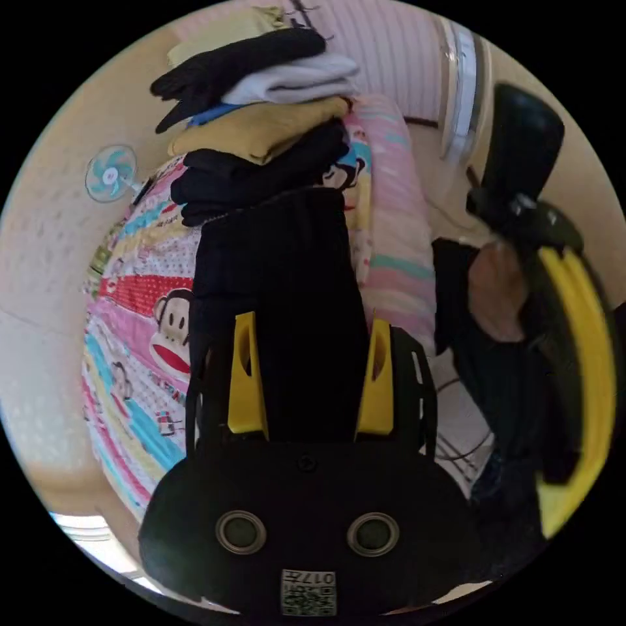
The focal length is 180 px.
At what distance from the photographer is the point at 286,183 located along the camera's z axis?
28.3 cm

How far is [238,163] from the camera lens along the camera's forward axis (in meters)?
0.24

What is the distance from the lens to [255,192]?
0.28 m

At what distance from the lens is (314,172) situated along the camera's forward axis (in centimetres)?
28.7

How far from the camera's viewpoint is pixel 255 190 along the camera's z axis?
275 mm

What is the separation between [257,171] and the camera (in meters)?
0.26

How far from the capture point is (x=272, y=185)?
27.8cm
